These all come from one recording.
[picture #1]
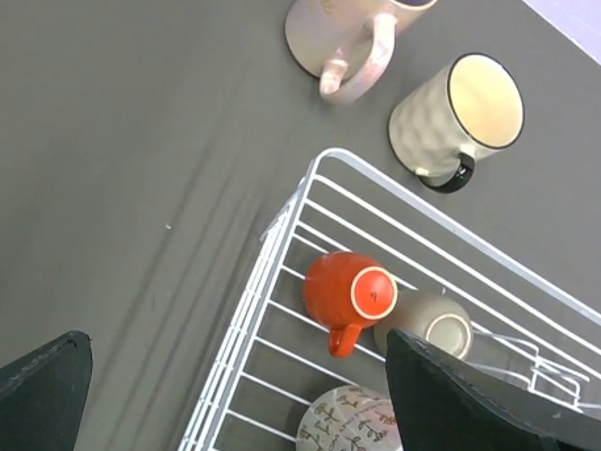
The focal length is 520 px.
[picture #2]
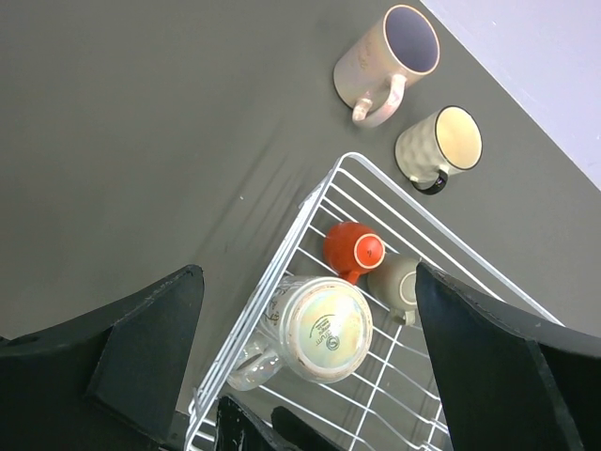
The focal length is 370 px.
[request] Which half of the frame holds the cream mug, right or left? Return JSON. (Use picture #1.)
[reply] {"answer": "right"}
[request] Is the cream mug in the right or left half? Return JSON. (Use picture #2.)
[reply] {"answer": "right"}
